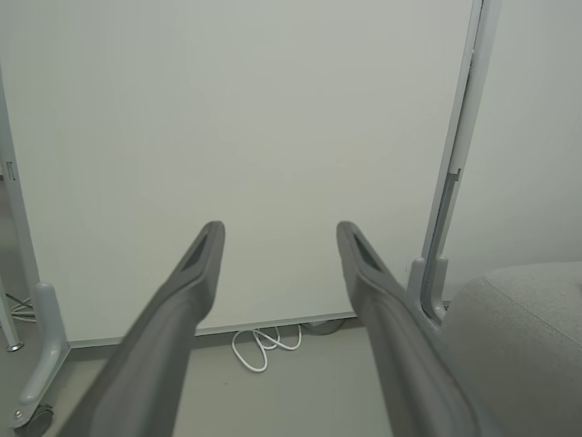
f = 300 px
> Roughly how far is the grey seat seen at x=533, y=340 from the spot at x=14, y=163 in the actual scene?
97.4 centimetres
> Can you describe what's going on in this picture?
Two grey gripper fingers reach forward into a plain indoor space, with nothing held between them. Ahead is a large, blank, pale board on a wheeled frame, with some cable lying on the floor near its bottom edge. A rounded, grey, fabric-covered piece of furniture sits at the right.
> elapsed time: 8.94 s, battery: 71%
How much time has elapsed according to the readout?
The elapsed time is 8.94 s.
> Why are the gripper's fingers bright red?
They aren't red; the gripper's fingers are grey.
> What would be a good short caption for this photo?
Open gripper facing a blank board
